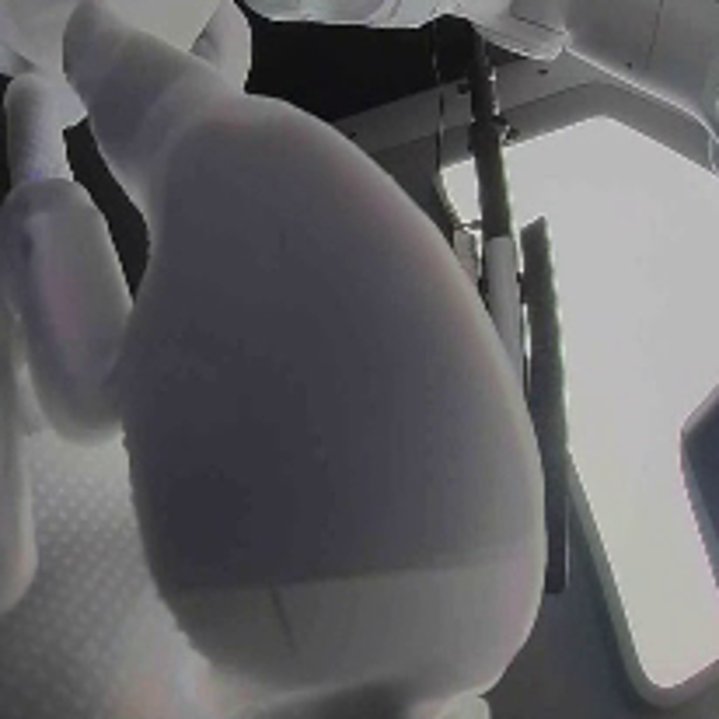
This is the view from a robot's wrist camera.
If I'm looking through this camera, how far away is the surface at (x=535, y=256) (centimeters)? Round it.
Roughly 63 centimeters from the viewpoint.
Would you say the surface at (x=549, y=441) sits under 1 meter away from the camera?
Yes.
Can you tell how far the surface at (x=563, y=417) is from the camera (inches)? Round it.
The surface at (x=563, y=417) sits about 23 inches away.
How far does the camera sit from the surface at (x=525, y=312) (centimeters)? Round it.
63 centimeters.
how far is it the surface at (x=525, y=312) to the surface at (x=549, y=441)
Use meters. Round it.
Looks like 0.14 meters.
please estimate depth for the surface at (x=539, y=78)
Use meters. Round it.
It's about 2.68 meters away.
